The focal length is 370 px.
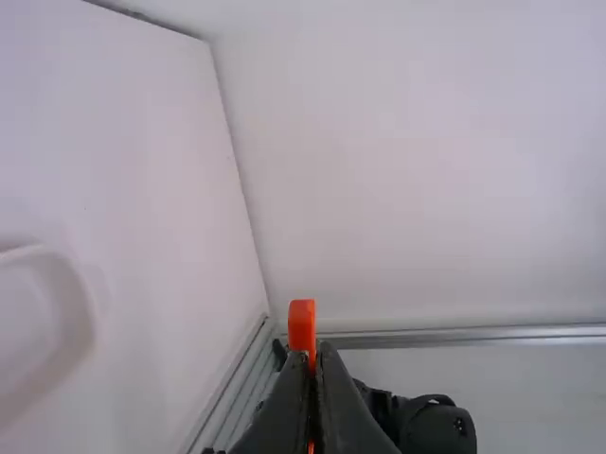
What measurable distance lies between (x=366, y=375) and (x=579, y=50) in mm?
890

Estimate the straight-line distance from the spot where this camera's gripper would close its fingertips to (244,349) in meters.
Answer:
0.80

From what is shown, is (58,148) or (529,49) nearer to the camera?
(58,148)

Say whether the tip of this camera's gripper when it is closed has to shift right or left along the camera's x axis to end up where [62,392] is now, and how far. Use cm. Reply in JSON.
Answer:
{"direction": "left", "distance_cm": 27.3}

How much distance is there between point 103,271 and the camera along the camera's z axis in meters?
0.48

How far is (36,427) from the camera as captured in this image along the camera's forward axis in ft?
1.22

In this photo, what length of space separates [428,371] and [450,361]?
0.06 metres

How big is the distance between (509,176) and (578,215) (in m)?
0.17

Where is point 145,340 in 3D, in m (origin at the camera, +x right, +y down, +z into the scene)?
(-0.244, 0.161, 0.541)

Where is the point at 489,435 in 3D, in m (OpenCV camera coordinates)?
(0.478, 0.552, 0.984)

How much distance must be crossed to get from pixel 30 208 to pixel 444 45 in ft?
2.54

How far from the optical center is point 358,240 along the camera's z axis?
936 mm

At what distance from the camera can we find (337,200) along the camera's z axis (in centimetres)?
91.3

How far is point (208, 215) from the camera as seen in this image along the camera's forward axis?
0.76 m

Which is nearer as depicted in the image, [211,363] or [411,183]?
[211,363]

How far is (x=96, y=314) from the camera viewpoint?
41.0 centimetres

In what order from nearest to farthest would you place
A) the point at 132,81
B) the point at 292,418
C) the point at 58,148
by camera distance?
the point at 292,418
the point at 58,148
the point at 132,81

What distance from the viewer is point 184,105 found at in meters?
0.72

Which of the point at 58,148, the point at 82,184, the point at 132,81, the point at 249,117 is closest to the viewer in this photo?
the point at 58,148

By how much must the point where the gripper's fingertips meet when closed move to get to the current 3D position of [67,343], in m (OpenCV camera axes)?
(-0.265, 0.089, 0.303)

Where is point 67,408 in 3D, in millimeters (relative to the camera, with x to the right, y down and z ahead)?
(-271, 198, 408)

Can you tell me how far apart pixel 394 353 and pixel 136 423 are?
658mm

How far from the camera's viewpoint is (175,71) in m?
0.70

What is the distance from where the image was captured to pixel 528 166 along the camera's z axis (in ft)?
2.62

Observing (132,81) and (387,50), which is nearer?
(132,81)

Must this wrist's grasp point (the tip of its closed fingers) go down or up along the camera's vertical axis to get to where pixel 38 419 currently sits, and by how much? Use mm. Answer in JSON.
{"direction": "down", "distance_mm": 159}
